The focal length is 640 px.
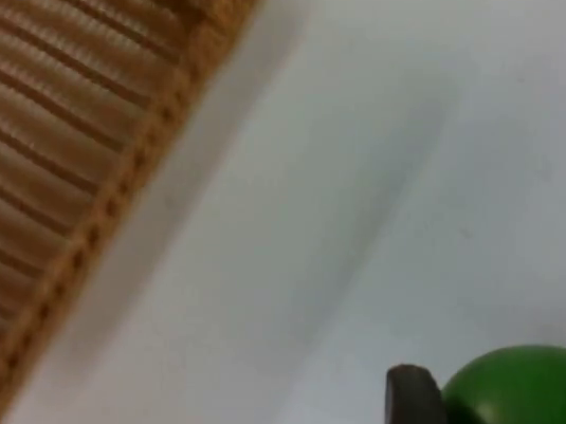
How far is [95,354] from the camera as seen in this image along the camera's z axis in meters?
0.403

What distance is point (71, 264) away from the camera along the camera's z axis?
0.375 meters

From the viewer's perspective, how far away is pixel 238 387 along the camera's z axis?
0.388 metres

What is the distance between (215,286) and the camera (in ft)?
1.343

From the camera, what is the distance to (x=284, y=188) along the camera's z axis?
42.7 cm

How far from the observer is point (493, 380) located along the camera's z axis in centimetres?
10.6

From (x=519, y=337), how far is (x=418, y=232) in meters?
0.088

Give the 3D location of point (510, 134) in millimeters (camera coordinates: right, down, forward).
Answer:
(150, -51, 425)

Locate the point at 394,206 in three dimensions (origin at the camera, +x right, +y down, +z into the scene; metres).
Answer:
(0.072, -0.003, 0.416)

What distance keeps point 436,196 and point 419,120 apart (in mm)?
55

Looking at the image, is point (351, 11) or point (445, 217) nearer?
point (445, 217)

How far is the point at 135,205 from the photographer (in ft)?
1.414

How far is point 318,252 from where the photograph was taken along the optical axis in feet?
1.348

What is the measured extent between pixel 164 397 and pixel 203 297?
0.064 m

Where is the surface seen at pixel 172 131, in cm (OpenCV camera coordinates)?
(-6.7, -4.9, 40.2)

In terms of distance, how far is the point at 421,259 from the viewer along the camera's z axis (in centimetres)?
40.4

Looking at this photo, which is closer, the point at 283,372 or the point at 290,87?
the point at 283,372

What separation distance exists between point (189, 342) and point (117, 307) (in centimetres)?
5.2

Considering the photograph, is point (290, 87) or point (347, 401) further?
point (290, 87)

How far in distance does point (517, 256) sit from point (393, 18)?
18.8 cm

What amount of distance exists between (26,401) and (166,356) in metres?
0.088
